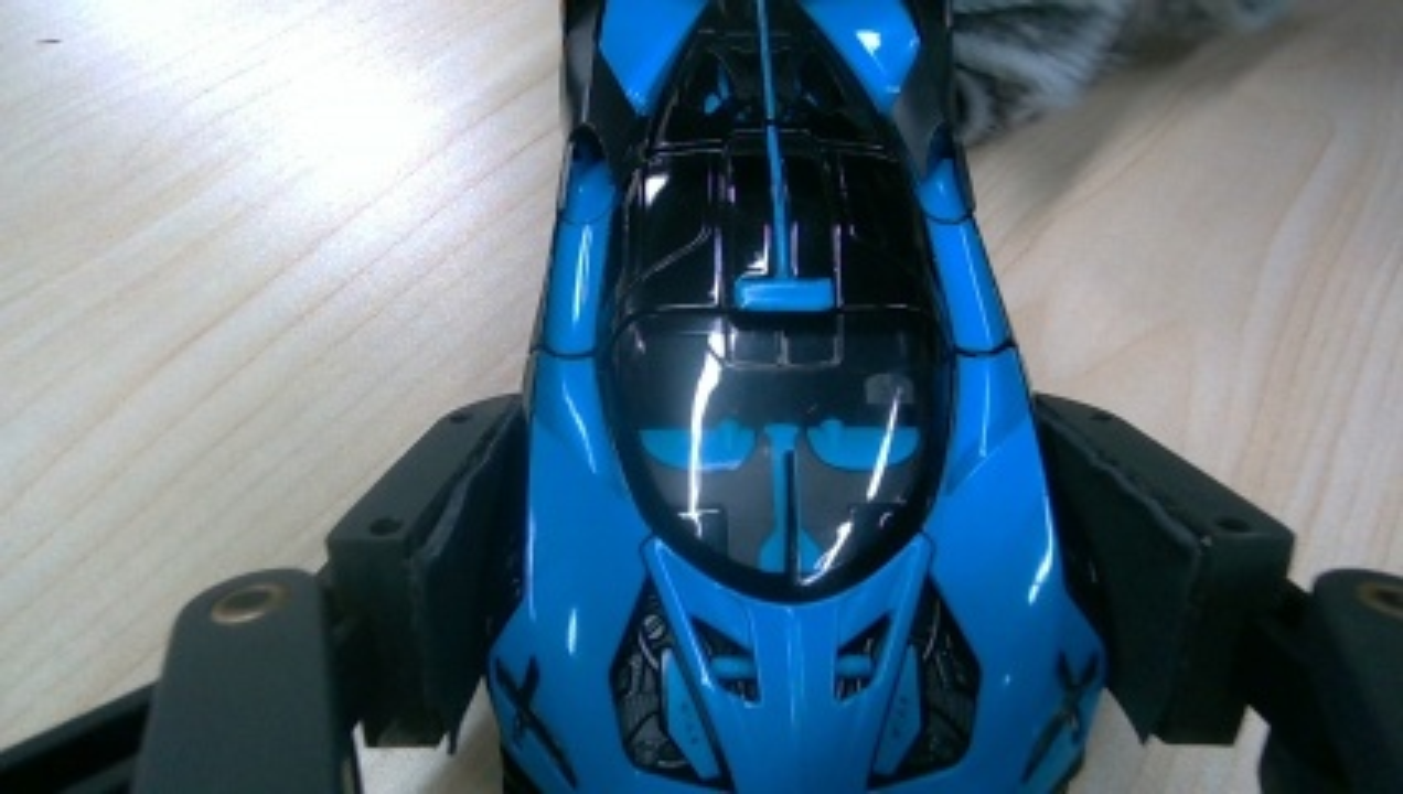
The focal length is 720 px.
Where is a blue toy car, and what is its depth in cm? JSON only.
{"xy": [795, 623], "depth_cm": 6.8}
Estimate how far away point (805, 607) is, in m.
0.069
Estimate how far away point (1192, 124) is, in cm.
15.4
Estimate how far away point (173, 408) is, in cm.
11.7
